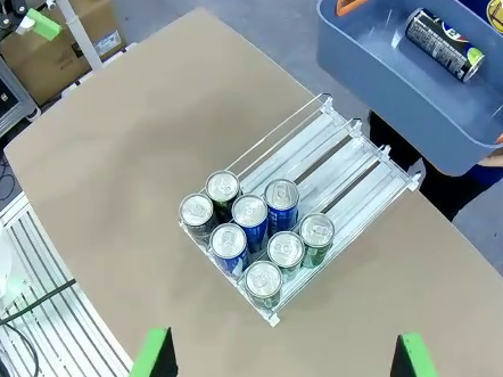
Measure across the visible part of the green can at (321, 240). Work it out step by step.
Real size ≈ 4.2 cm
Endpoints: (303, 240), (332, 240)
Size in the image = 332 - 303 = 29 px
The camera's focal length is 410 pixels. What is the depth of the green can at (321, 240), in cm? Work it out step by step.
Distance = focal length * real size / size in the image = 410 * 4.2 / 29 = 59.4 cm
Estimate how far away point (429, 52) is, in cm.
52.5
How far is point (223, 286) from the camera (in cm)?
69.5
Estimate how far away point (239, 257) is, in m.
0.579
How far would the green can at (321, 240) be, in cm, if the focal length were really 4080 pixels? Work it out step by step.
Distance = focal length * real size / size in the image = 4080 * 4.2 / 29 = 590.9 cm
